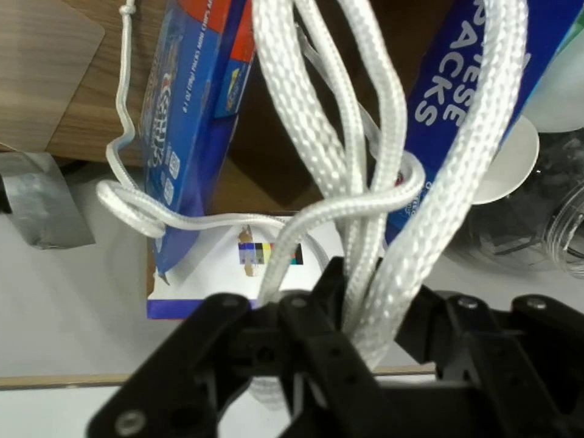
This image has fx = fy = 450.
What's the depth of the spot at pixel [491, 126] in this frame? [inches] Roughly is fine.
From the viewpoint of this photo, the spot at pixel [491, 126] is 5 in away.

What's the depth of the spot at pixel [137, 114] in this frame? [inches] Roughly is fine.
From the viewpoint of this photo, the spot at pixel [137, 114] is 16 in away.

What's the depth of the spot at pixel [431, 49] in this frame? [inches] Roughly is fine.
From the viewpoint of this photo, the spot at pixel [431, 49] is 12 in away.

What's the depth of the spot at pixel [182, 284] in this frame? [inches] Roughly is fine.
From the viewpoint of this photo, the spot at pixel [182, 284] is 10 in away.

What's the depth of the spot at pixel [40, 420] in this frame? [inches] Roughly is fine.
From the viewpoint of this photo, the spot at pixel [40, 420] is 9 in away.

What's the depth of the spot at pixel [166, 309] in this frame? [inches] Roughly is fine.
From the viewpoint of this photo, the spot at pixel [166, 309] is 9 in away.

